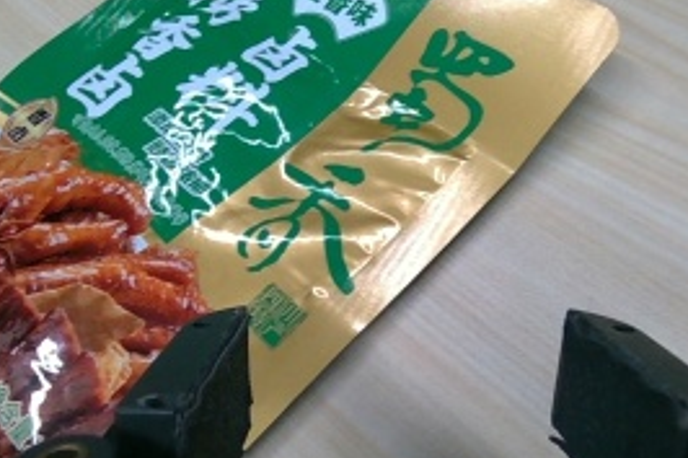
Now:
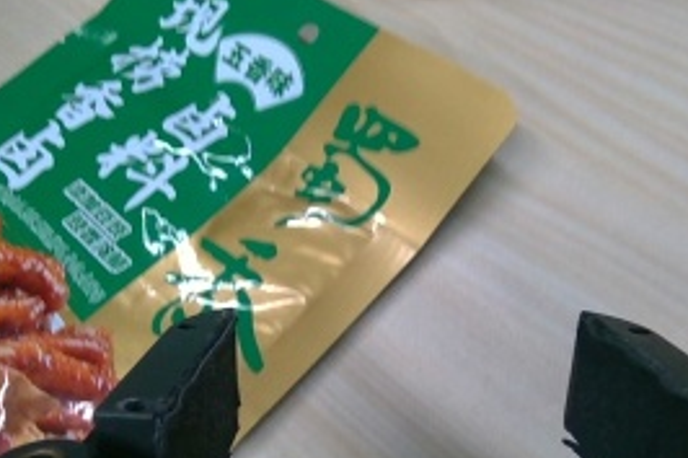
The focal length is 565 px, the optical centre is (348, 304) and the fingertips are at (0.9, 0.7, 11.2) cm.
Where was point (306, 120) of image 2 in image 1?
[391, 48]
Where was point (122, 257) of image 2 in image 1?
[204, 181]
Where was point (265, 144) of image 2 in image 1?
[348, 72]
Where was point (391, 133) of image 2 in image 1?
[483, 56]
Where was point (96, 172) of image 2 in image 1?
[176, 100]
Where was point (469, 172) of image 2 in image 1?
[566, 94]
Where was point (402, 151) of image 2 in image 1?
[494, 74]
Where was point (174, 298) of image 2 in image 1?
[259, 221]
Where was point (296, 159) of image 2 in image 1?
[381, 86]
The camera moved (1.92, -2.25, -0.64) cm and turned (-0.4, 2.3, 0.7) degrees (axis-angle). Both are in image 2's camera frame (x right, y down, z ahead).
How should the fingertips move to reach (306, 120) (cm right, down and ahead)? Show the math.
Match in image 1: (391, 48)
Lens distortion: small
Without the rotation = (391, 48) rotated by (0.4, -2.3, -0.7) degrees = (365, 43)
Disparity in y = 43 - 120 = -77 px
Pixels from centre = 43 - 304 = -261 px
Depth = (focal length * move down - pixels from centre * move ahead) / disparity = (565 * (-2.25) - (-261) * (-0.64)) / (-77) = (-1271.25 - 167.04) / (-77) = -1438.29 / (-77) = 18.7 cm
Right of the camera = (x - centre x) * depth / focal length = (306 - 348) * 18.7 / 565 = -1.4 cm
Down from the camera = (y - centre y) * depth / focal length = (120 - 304) * 18.7 / 565 = -6.1 cm
From the fingertips = (right, down, depth) - fingertips = (-1.4, -6.1, 18.7) - (0.9, 0.7, 11.2) = (-2.3, -6.8, 7.5) cm
Between the fingers? no
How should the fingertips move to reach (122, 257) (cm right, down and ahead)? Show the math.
Match in image 1: (204, 181)
Lens distortion: small
Without the rotation = (204, 181) rotated by (0.4, -2.3, -0.7) degrees = (178, 177)
Disparity in y = 177 - 257 = -80 px
Pixels from centre = 177 - 304 = -127 px
Depth = (focal length * move down - pixels from centre * move ahead) / disparity = (565 * (-2.25) - (-127) * (-0.64)) / (-80) = (-1271.25 - 81.28) / (-80) = -1352.53 / (-80) = 16.9 cm
Right of the camera = (x - centre x) * depth / focal length = (122 - 348) * 16.9 / 565 = -6.8 cm
Down from the camera = (y - centre y) * depth / focal length = (257 - 304) * 16.9 / 565 = -1.4 cm
From the fingertips = (right, down, depth) - fingertips = (-6.8, -1.4, 16.9) - (0.9, 0.7, 11.2) = (-7.7, -2.1, 5.7) cm
Between the fingers? no
